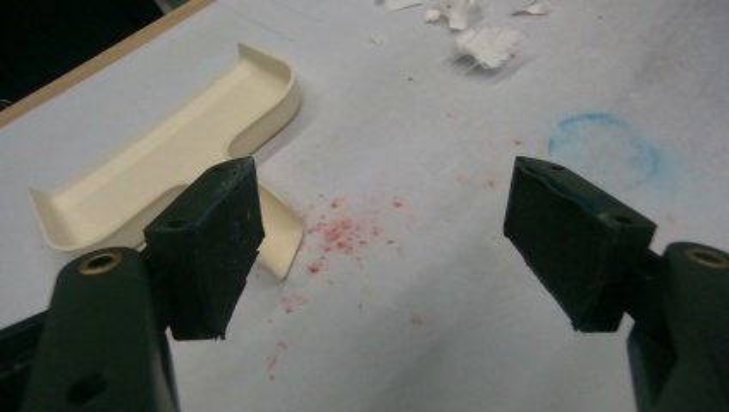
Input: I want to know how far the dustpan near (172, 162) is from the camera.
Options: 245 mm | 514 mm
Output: 245 mm
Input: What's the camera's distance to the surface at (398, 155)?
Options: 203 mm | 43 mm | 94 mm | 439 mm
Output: 203 mm
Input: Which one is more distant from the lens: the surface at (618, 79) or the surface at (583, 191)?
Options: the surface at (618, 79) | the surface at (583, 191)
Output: the surface at (618, 79)
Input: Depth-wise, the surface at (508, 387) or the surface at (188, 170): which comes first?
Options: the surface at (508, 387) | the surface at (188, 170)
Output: the surface at (508, 387)
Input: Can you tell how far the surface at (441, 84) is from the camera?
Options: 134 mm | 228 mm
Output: 228 mm
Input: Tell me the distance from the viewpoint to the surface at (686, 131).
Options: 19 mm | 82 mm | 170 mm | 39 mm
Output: 170 mm
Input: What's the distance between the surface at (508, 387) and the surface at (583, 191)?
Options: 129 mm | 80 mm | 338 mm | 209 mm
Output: 80 mm
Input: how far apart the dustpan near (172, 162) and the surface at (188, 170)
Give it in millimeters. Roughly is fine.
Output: 19 mm
